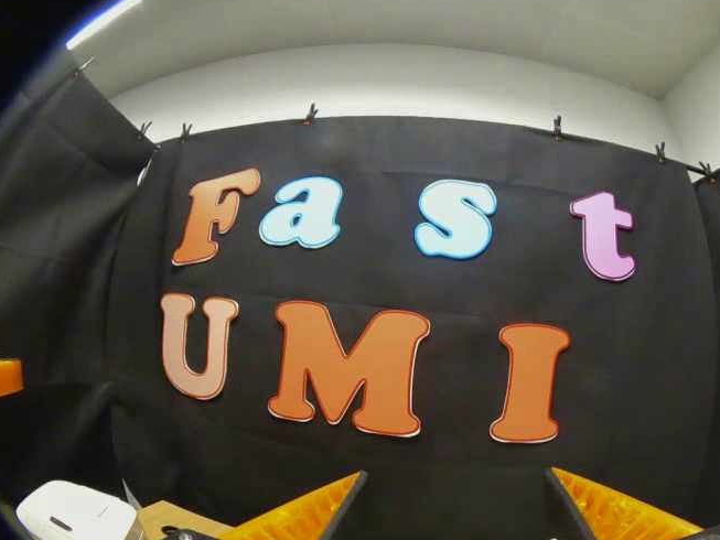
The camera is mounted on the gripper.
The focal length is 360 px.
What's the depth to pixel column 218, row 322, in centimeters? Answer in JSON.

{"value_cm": 84.8}

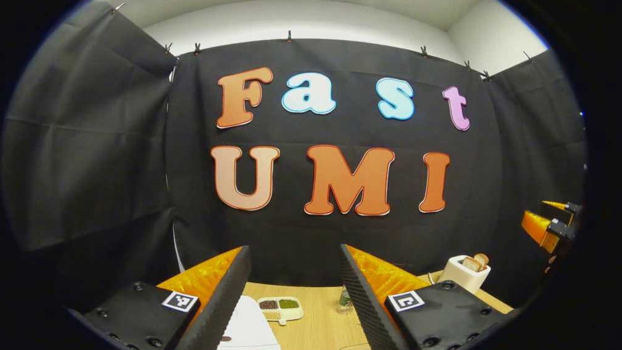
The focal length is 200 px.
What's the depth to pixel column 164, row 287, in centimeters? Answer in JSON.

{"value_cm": 6.1}

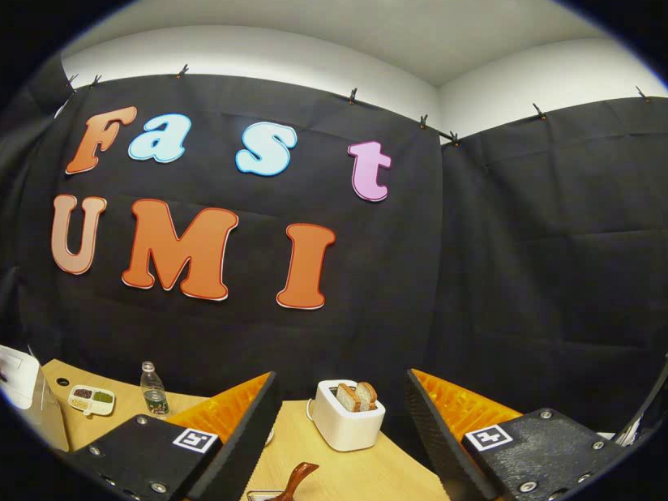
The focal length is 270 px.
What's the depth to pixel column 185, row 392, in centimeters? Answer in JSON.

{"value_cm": 64.9}

